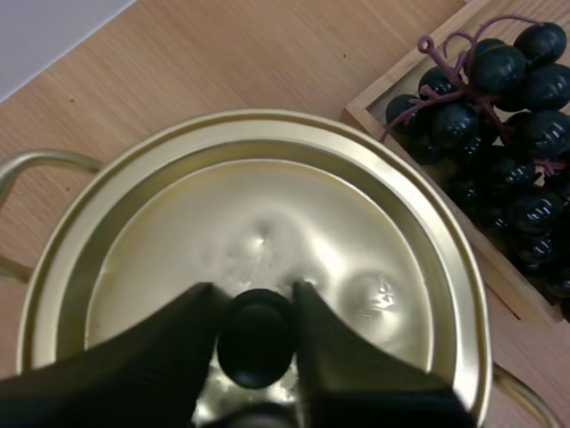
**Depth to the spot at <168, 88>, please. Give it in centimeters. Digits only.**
21.7

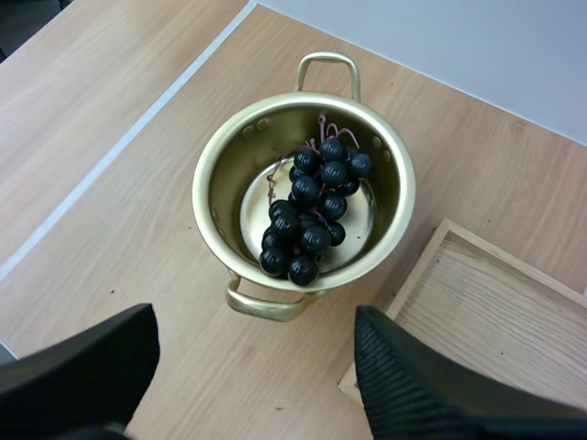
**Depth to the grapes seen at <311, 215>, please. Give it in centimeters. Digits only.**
27.3

